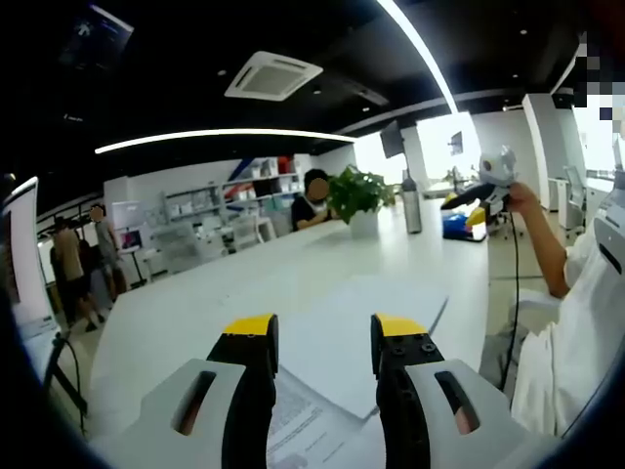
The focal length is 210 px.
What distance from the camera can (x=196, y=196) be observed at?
4.359 metres

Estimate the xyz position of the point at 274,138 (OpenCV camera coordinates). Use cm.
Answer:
(-131.8, -255.8, 528.1)

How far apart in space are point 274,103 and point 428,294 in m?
4.023

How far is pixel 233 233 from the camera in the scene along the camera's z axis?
2.900 metres

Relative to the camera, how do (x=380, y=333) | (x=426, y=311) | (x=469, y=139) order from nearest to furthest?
(x=380, y=333) → (x=426, y=311) → (x=469, y=139)

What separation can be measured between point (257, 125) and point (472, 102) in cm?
535.0

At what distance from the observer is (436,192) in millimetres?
2962

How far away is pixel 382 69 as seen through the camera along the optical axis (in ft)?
8.816

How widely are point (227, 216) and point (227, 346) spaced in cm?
536.9

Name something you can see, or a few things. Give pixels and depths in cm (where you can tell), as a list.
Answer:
- white table [195,313]: 46.2 cm
- blank white sheet [337,337]: 31.1 cm
- potted plant [359,195]: 88.1 cm
- printed sheet [303,430]

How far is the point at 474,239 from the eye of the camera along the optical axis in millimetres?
568

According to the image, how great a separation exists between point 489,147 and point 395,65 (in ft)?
10.080

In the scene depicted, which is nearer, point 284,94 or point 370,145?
point 284,94

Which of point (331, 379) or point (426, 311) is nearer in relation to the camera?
point (331, 379)

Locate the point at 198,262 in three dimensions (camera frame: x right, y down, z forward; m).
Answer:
(-1.015, 0.267, 1.471)

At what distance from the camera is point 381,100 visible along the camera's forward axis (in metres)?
4.019

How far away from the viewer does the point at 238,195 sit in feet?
16.933

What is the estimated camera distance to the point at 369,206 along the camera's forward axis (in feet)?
2.967
